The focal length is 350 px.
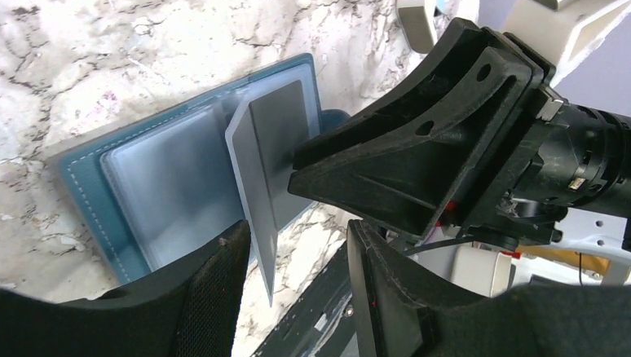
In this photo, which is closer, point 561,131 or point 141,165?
point 141,165

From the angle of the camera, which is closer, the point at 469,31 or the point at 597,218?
the point at 469,31

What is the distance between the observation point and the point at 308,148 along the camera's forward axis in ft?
0.703

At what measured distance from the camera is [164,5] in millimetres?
149

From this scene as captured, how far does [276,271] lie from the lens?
0.826 ft

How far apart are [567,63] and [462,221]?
8.5 centimetres

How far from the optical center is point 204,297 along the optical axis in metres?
0.084

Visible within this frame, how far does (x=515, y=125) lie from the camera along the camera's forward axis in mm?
150

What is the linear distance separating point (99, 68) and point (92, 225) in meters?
0.061

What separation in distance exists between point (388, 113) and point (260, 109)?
0.071m

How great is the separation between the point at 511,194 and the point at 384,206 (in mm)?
67

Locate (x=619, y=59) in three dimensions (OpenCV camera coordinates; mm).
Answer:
(432, -168, 498)

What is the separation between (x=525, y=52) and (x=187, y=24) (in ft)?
0.506

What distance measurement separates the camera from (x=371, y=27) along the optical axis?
11.36 inches

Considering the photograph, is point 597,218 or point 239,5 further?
point 597,218

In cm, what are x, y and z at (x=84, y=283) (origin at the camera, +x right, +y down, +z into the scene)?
(-9.6, 4.3, 14.4)

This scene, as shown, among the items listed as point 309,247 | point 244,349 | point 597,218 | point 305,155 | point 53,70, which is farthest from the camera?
point 597,218

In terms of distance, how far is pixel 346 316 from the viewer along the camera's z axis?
358mm

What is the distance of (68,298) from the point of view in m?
0.140

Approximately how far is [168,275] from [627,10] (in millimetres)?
197

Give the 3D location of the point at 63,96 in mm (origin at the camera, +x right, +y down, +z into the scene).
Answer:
(-90, -29, 126)

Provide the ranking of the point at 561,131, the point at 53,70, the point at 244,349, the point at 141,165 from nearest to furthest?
the point at 53,70 < the point at 141,165 < the point at 561,131 < the point at 244,349

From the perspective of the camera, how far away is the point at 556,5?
15.0cm
